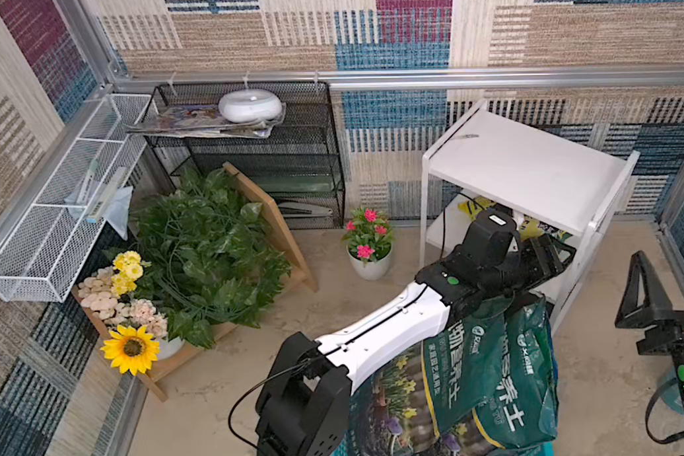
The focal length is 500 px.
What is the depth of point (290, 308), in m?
1.079
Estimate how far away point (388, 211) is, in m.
1.245
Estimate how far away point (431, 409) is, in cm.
75.6
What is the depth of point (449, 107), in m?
1.035
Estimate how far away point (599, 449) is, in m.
0.881
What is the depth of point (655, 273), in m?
0.495
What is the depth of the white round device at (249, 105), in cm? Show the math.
Edge pixels: (216, 105), (282, 105)
Real span ≈ 11.5 cm
Span in the image = 282 − 216 = 66 px
Depth = focal length × real span ÷ span in the image = 500 × 11.5 ÷ 66 = 87.1 cm
